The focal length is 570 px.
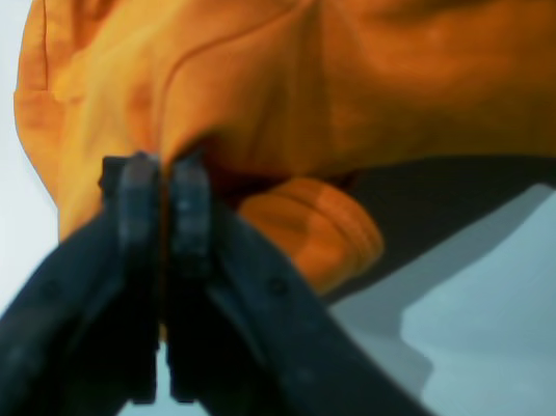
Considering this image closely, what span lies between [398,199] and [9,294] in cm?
17.5

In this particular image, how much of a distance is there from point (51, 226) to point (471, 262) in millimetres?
169

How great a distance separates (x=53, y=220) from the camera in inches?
9.52

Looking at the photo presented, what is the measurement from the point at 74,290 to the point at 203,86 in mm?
58

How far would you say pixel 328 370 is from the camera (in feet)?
0.230

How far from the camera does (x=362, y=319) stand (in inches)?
7.97

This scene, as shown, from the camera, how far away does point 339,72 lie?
0.137m

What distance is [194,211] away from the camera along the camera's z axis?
0.299 ft

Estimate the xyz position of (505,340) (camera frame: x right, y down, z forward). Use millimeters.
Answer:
(68, 42, 188)

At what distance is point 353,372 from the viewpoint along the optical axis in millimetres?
70

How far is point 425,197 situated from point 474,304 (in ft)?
0.122

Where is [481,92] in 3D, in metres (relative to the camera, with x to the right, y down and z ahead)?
(0.047, -0.027, 0.147)

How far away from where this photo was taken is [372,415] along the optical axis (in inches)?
2.53

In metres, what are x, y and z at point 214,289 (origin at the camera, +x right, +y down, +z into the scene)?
(-0.010, 0.013, 0.088)

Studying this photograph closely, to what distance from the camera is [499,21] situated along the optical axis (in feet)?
0.473

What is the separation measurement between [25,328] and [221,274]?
32mm

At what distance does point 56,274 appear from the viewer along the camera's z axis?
0.274 ft
